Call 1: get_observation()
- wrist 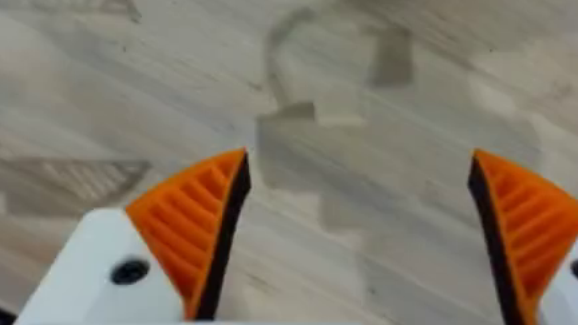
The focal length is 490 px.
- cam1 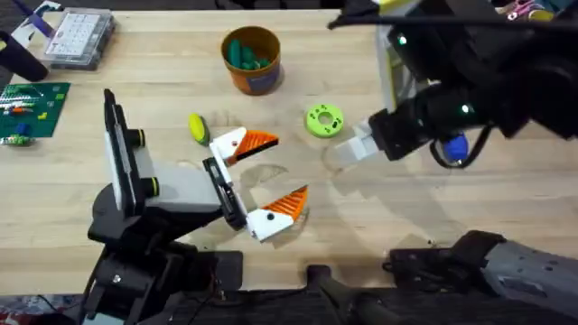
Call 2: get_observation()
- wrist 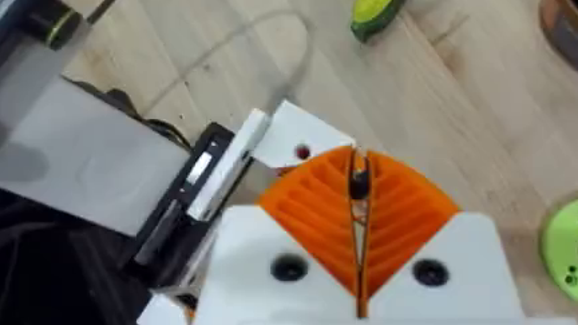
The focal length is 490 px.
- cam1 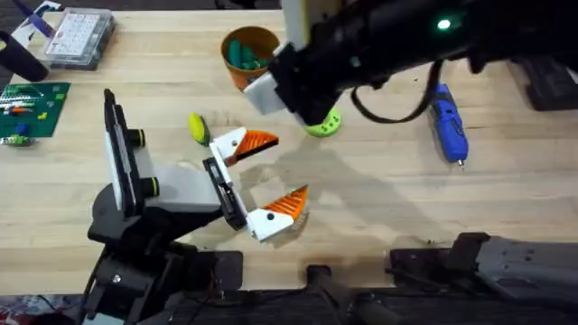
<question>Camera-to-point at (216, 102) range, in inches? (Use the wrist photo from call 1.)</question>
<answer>about 13 inches</answer>
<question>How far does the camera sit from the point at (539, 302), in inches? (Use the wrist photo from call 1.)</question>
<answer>about 5 inches</answer>
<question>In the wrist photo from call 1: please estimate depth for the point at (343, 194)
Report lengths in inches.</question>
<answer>about 13 inches</answer>
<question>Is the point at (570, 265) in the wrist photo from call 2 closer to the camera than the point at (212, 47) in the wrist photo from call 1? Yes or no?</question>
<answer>no</answer>
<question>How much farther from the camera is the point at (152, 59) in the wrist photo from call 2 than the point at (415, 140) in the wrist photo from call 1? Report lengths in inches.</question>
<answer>9 inches</answer>
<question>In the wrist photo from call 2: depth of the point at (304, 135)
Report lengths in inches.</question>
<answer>about 12 inches</answer>
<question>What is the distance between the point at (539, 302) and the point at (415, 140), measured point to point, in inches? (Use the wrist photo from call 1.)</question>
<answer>about 8 inches</answer>
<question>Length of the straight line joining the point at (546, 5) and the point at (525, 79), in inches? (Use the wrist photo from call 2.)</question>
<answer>about 3 inches</answer>
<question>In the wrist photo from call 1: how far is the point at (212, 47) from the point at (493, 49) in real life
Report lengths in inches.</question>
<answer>about 7 inches</answer>
